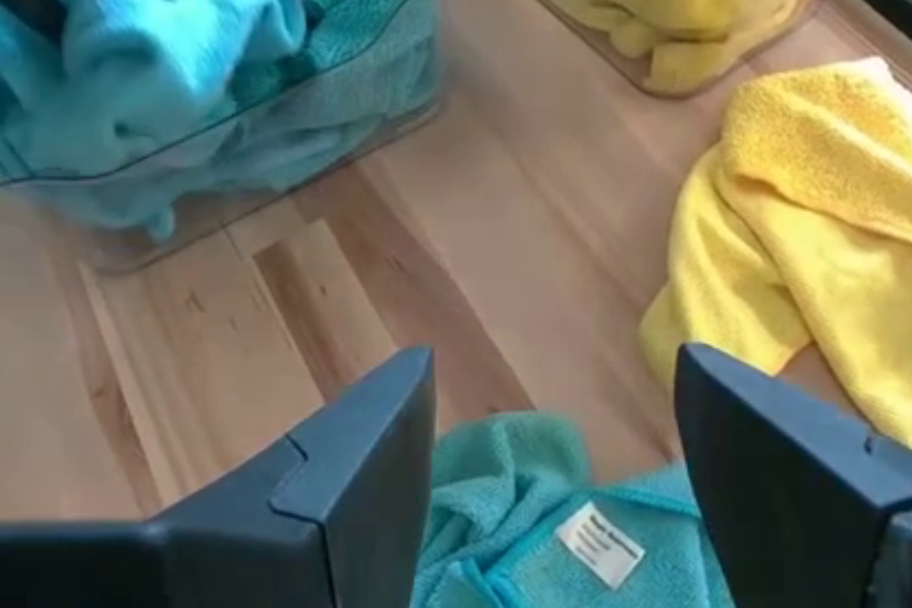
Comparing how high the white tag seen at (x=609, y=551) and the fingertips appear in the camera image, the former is lower.
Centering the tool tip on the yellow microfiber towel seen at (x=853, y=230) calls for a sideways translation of 0.167 meters right.
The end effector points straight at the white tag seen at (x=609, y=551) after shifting 0.035 meters right and 0.166 meters down.
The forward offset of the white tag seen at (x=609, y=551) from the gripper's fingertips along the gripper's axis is 0.138 meters.
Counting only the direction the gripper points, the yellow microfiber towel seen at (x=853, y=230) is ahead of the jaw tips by 0.244 meters.
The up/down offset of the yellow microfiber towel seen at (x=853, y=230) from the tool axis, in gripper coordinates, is 0.060 meters down.
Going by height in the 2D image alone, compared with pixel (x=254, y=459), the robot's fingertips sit higher.
